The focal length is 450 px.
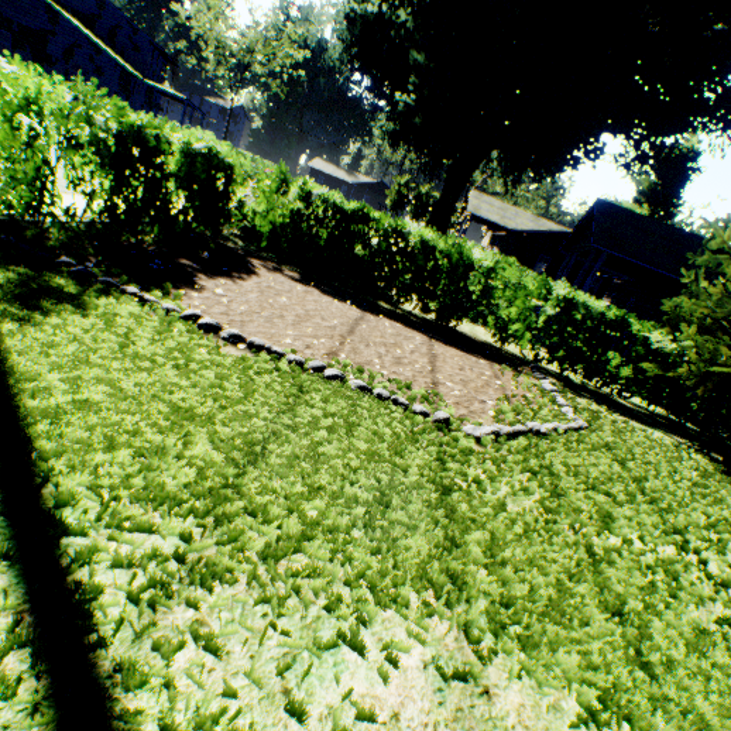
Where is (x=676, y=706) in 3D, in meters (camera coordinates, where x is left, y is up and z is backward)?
(-1.71, -1.88, -2.39)

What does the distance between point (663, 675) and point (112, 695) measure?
9.64 ft

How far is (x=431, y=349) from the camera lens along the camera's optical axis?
8.21 metres

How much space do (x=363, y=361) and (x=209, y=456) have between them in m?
3.38

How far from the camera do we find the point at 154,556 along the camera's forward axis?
6.91ft

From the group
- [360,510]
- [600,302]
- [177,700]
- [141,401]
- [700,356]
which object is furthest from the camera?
[600,302]

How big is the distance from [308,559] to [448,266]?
9228 mm

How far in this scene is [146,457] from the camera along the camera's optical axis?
274 centimetres

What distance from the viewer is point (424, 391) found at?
569 cm

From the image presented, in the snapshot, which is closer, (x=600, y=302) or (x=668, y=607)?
(x=668, y=607)

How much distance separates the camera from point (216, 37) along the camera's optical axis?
7223 cm

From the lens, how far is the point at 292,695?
1770mm

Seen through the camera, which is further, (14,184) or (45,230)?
(45,230)

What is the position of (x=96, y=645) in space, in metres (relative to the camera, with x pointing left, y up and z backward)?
(1.02, -1.07, -1.65)

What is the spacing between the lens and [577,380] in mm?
10913

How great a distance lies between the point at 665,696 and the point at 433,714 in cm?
151

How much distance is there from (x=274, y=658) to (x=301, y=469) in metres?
1.33

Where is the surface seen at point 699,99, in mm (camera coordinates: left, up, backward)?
(-18060, 14309, -25515)

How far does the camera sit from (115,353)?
3.69m

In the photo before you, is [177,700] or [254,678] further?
[254,678]

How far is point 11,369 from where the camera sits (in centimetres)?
299

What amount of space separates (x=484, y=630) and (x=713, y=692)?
5.00 ft

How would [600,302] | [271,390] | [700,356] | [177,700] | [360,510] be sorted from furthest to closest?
1. [600,302]
2. [700,356]
3. [271,390]
4. [360,510]
5. [177,700]
